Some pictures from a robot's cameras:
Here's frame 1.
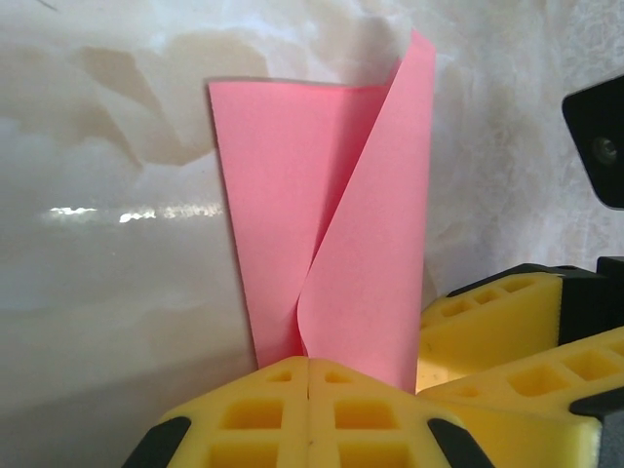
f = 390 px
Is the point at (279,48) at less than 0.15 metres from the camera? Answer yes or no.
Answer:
yes
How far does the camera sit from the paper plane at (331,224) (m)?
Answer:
Maybe 0.102 metres.
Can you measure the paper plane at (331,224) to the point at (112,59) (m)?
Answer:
~0.061 metres
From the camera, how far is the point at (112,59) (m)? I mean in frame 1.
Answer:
It's 0.067 metres away.
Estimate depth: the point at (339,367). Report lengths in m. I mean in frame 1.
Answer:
It's roughly 0.084 metres from the lens.
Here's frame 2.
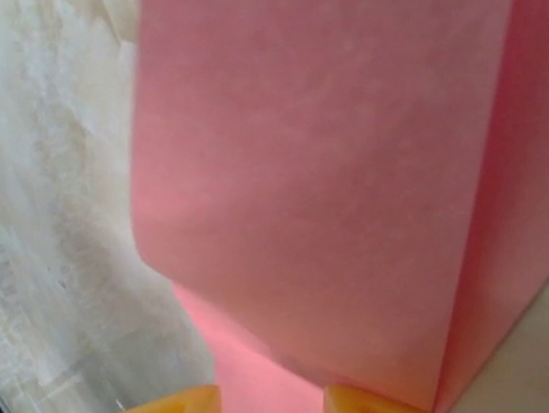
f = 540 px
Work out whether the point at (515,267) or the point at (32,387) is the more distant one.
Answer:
The point at (32,387) lies farther out.
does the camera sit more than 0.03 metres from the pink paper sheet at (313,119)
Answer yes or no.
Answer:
yes
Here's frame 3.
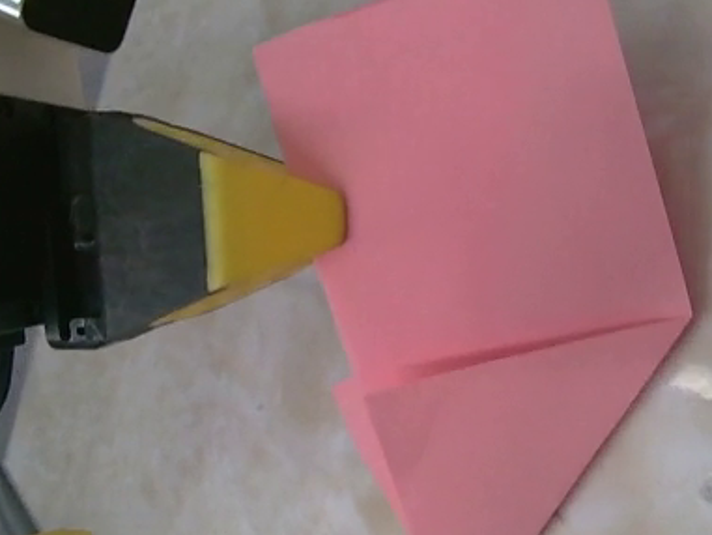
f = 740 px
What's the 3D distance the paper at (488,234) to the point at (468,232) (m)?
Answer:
Close to 0.005 metres.
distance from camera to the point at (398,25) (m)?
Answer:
Depth: 0.189 metres.
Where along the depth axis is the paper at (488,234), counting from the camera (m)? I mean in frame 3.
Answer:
The depth is 0.187 metres.
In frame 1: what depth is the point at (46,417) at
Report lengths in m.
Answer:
Close to 0.065 metres.
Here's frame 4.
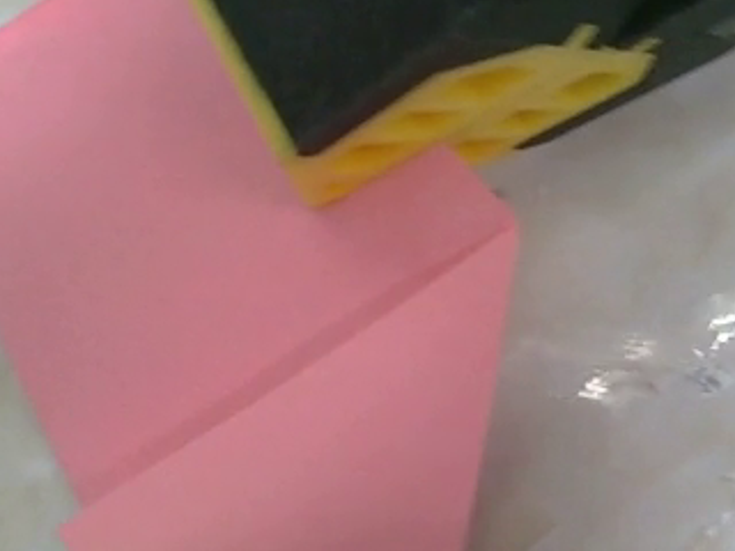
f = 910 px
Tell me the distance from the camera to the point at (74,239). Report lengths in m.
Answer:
The camera is 0.177 metres from the point at (74,239).
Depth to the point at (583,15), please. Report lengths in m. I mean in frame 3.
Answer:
Somewhere near 0.170 metres.
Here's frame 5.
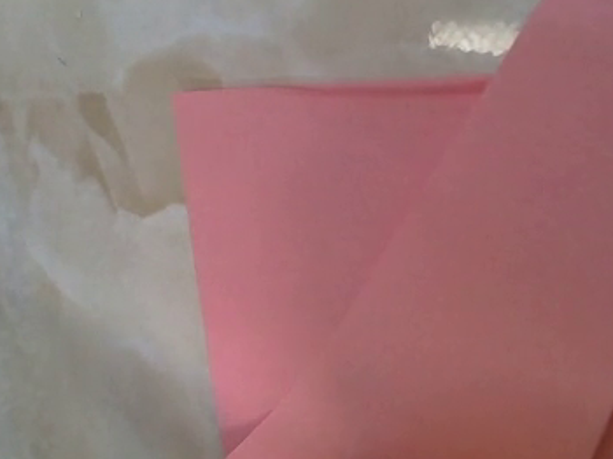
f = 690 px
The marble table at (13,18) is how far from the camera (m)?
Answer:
That's 0.132 metres.
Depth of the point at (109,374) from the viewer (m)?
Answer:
Roughly 0.139 metres.
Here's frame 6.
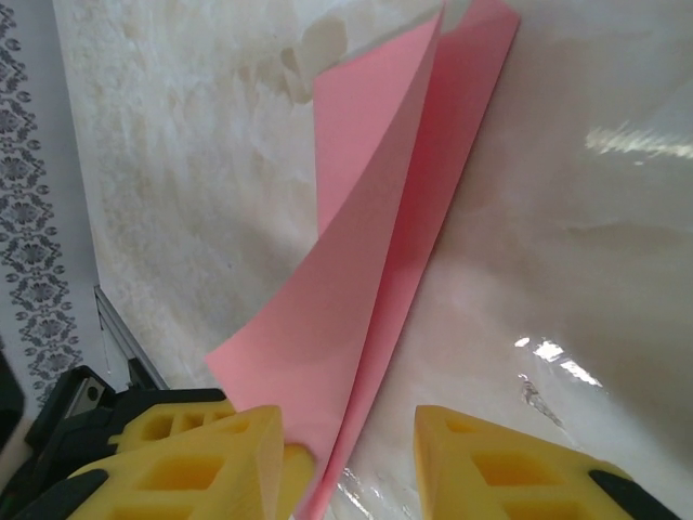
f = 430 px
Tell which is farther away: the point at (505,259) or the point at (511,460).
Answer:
The point at (505,259) is the farther one.
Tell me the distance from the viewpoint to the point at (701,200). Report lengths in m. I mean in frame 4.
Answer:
That's 0.164 metres.
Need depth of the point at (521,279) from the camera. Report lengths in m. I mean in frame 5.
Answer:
0.071 metres, roughly.
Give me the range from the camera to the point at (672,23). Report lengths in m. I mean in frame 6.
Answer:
Its depth is about 0.074 metres.
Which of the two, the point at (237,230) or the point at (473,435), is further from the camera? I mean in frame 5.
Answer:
It's the point at (237,230).
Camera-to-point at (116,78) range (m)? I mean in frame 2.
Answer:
The camera is 0.114 metres from the point at (116,78).
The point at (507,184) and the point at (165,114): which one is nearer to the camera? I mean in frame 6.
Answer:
The point at (507,184) is the nearer one.
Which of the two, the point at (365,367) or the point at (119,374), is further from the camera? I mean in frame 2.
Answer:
The more distant is the point at (119,374).
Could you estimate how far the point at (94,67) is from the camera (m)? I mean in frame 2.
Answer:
0.120 metres or so.
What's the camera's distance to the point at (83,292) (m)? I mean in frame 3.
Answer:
Approximately 0.199 metres.
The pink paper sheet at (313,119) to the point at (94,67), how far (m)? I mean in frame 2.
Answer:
The distance is about 0.067 metres.
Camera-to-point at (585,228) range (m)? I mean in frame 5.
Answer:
That's 0.065 metres.
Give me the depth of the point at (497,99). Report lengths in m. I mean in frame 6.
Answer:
Roughly 0.100 metres from the viewpoint.
